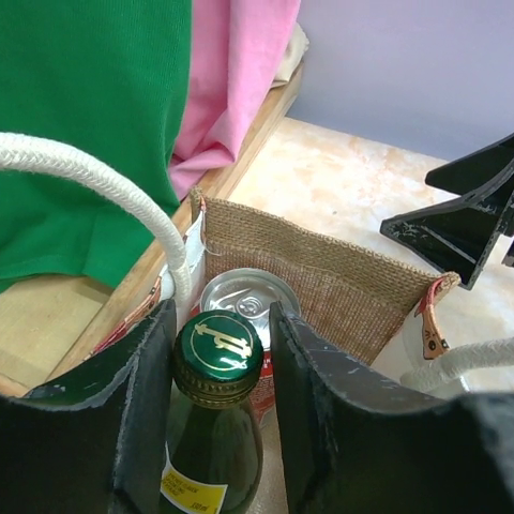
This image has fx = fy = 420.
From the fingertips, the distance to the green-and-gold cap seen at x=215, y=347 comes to 27 millimeters.
